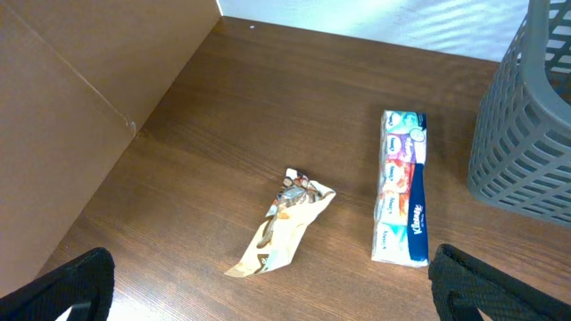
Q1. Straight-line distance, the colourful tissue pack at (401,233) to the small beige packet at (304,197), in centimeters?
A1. Close to 15.8 cm.

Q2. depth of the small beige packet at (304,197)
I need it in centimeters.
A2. Maybe 48.0 cm.

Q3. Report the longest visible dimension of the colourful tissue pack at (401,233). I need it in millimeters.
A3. 262 mm.

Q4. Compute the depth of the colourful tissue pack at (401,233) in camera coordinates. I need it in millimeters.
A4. The depth is 431 mm.

